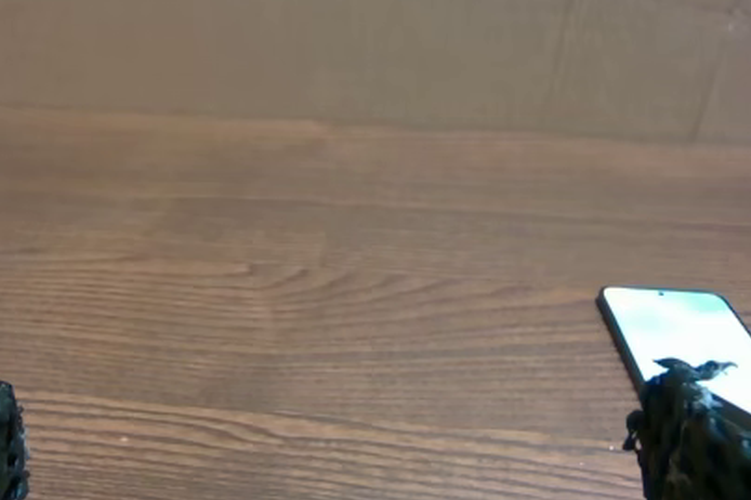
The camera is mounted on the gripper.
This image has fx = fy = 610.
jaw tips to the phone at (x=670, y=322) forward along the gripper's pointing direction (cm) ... 21.5
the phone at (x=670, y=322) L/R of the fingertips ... right
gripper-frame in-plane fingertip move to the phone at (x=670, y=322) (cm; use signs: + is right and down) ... (20.9, 14.8)
